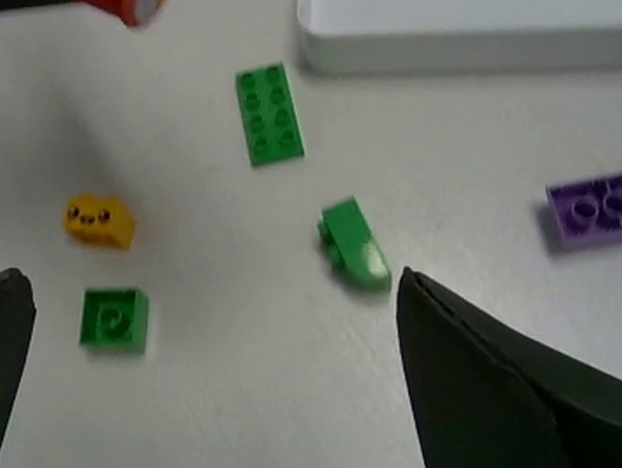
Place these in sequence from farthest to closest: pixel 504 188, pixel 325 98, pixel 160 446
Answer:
1. pixel 325 98
2. pixel 504 188
3. pixel 160 446

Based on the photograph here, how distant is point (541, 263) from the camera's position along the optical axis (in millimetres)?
378

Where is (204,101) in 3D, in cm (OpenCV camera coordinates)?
(-6.9, -8.5, 43.2)

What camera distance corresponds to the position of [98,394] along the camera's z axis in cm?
37.4

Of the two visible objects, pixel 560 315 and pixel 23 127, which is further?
pixel 23 127

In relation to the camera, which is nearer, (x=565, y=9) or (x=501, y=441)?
(x=501, y=441)

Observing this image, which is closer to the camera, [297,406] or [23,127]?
[297,406]

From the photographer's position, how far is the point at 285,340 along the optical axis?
14.79 inches

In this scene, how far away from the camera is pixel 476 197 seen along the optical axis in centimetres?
39.4

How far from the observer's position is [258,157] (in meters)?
0.408

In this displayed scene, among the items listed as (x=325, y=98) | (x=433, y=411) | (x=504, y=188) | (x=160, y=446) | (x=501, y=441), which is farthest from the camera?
(x=325, y=98)

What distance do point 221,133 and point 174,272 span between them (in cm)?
9.3

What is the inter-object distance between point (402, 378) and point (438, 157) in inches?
5.08

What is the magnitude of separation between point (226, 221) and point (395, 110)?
0.122 metres

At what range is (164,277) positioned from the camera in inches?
15.51

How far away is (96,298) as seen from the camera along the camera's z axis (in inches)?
14.64

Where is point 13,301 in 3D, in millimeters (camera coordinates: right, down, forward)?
(-61, 14, 135)

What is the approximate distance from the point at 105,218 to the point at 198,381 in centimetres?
10.6

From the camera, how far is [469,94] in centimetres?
41.6

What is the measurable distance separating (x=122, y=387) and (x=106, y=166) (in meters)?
0.140

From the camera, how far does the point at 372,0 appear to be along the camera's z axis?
442 millimetres

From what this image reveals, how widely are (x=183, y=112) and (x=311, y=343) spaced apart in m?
0.170

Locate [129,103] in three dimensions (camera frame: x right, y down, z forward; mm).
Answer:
(-120, -86, 437)
